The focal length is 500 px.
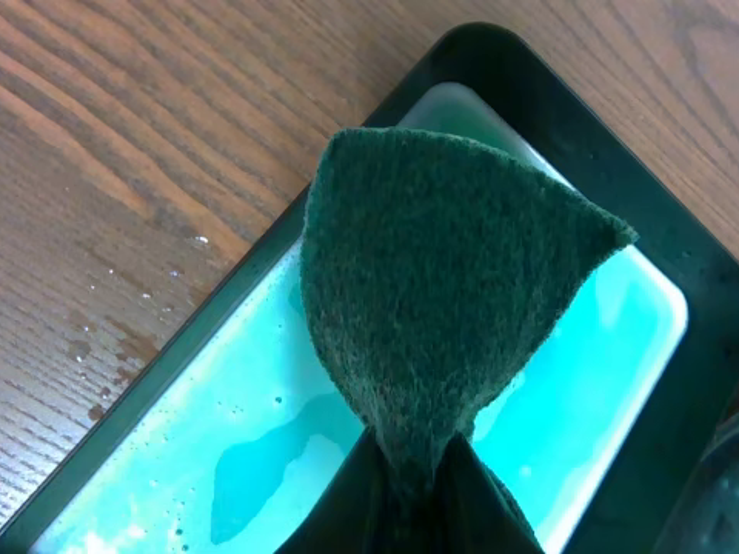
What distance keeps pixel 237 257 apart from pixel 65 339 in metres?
0.064

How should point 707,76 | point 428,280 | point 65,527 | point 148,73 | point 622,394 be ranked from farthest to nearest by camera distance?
point 707,76 > point 622,394 > point 148,73 > point 65,527 > point 428,280

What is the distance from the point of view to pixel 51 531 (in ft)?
0.564

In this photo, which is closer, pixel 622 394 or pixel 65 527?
pixel 65 527

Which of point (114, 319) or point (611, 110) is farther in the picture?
point (611, 110)

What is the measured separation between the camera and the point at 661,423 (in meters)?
0.213

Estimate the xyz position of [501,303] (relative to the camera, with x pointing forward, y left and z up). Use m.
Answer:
(0.084, -0.023, -0.005)

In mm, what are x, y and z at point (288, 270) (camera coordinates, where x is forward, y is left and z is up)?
(198, 31, 3)

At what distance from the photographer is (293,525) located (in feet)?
0.623

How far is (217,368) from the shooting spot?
18.9 cm

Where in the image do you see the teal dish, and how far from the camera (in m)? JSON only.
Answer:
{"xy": [271, 448], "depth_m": 0.190}

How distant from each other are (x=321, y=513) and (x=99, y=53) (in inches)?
7.71

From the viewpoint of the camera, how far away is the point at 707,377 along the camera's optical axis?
208mm

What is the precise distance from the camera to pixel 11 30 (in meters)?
0.187

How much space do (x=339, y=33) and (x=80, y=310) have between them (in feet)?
0.490

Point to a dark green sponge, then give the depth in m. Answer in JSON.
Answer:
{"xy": [447, 310], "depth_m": 0.083}

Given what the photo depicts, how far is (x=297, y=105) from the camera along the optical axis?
0.208m

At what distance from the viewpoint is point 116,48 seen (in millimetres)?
194

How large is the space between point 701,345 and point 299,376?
184 mm
